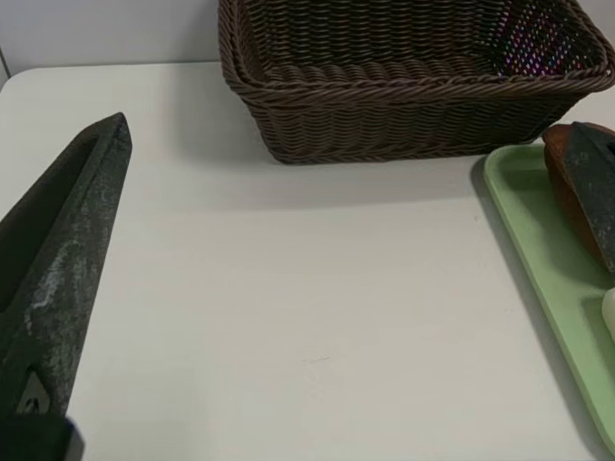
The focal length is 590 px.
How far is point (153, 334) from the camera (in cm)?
37.1
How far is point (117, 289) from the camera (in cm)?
39.6
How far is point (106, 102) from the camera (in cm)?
55.5
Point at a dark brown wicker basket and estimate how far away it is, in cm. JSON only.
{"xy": [412, 57], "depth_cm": 59.5}
